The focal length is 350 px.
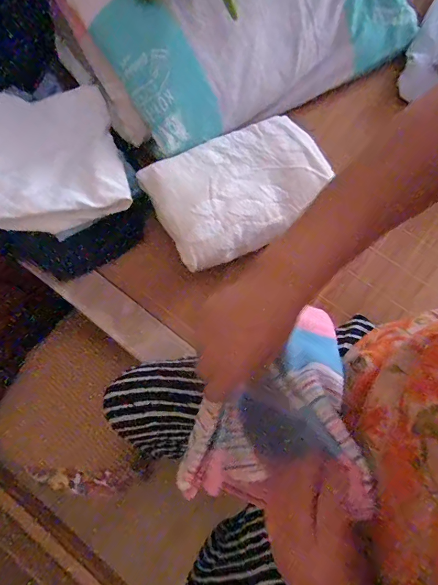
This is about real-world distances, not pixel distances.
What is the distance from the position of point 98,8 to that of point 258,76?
25.4 cm

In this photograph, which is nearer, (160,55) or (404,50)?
(160,55)

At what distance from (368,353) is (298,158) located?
32.3 centimetres

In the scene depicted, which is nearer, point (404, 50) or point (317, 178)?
point (317, 178)

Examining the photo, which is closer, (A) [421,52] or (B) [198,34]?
(B) [198,34]

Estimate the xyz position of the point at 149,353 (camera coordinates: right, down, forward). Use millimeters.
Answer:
(-109, 97, 562)

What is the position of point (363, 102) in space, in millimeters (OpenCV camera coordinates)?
(273, -354, 667)

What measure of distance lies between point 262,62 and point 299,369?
526 millimetres

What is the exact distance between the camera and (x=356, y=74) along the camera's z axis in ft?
2.142

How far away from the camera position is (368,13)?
2.018 feet

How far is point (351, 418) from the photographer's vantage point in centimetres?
31.7

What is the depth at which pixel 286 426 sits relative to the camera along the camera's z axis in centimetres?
31.2

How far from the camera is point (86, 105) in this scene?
24.84 inches

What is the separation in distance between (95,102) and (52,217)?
0.235 meters

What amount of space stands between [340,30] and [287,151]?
0.871ft

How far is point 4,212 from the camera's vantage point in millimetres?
533

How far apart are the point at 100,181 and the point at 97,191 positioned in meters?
0.022

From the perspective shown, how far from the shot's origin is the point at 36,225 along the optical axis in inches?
21.54

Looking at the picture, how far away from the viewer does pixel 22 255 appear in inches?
22.80

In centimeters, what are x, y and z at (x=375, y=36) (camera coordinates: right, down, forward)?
(27.7, -45.0, 63.2)

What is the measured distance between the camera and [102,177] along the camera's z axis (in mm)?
575
